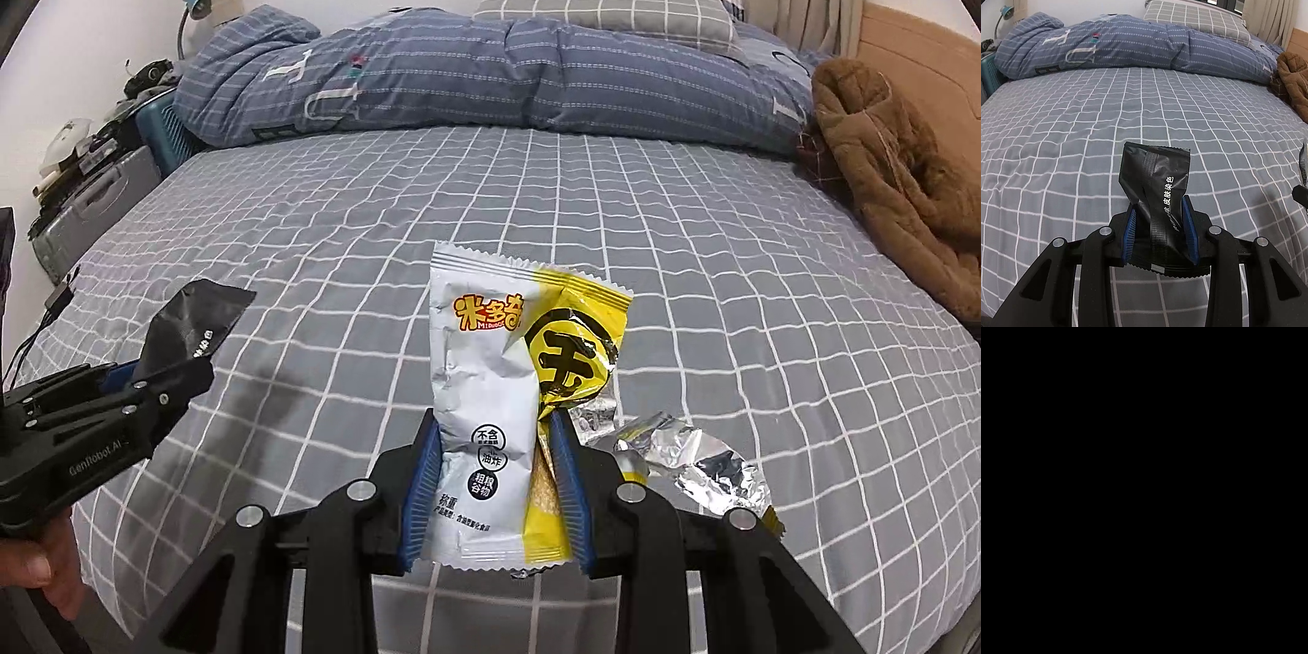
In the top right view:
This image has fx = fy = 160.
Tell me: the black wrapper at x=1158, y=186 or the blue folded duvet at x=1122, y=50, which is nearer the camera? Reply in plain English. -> Comparing the black wrapper at x=1158, y=186 and the blue folded duvet at x=1122, y=50, the smaller distance from the camera belongs to the black wrapper.
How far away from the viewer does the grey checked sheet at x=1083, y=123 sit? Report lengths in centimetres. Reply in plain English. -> Looking through the camera, the grey checked sheet at x=1083, y=123 is about 31.5 cm away.
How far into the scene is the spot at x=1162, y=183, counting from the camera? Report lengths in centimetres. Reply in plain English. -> The spot at x=1162, y=183 sits 12.5 cm from the camera.
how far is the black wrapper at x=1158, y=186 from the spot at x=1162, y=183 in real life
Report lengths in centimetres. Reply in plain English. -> Taking depth into account, the spot at x=1162, y=183 and the black wrapper at x=1158, y=186 are 0.4 cm apart.
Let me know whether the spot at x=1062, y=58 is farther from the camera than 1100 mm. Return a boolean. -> false
